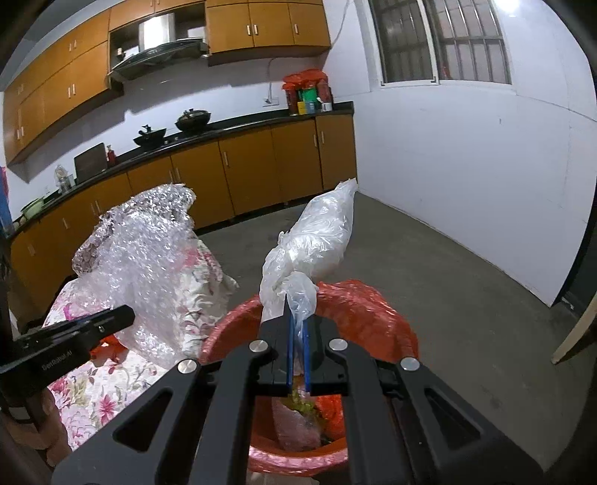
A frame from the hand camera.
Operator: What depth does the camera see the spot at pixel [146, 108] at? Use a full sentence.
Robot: The distance from the camera to the spot at pixel [146, 108] is 1.544 m.
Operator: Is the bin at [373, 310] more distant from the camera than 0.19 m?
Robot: yes
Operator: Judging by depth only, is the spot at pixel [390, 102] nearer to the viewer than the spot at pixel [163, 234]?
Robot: no
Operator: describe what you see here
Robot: a black gripper holds crumpled clear plastic above a red-lined bin, with a flowered cloth and more plastic to the left and wooden kitchen cabinets along the back wall.
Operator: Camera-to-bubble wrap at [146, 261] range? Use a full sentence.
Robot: Looking through the camera, the bubble wrap at [146, 261] is about 0.141 m away.
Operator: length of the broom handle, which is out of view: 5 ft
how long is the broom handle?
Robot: the broom handle is 5 ft long.
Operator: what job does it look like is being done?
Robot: putting plastic waste in a bin
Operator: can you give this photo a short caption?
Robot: a gripper holds a clear plastic bag over a lined red bin in a kitchen.
